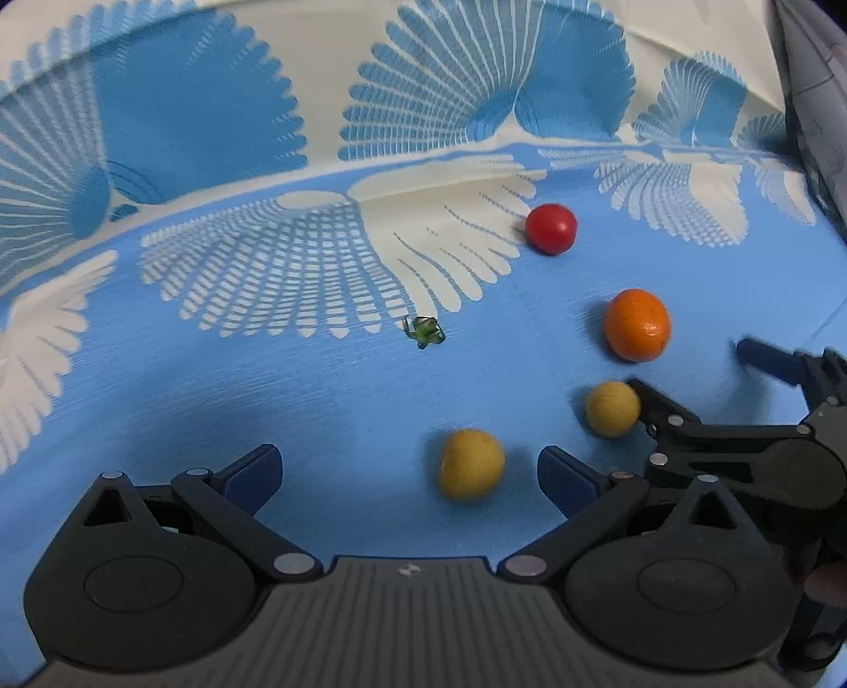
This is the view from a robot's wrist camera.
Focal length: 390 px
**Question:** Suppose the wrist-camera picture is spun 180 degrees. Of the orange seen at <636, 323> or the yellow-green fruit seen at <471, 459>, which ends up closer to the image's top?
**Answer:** The yellow-green fruit

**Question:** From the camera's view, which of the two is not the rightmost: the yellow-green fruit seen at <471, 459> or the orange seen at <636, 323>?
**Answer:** The yellow-green fruit

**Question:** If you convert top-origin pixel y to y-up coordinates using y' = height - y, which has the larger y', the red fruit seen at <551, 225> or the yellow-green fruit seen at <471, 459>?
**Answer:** The red fruit

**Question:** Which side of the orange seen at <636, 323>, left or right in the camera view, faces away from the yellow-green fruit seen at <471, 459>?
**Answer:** Right

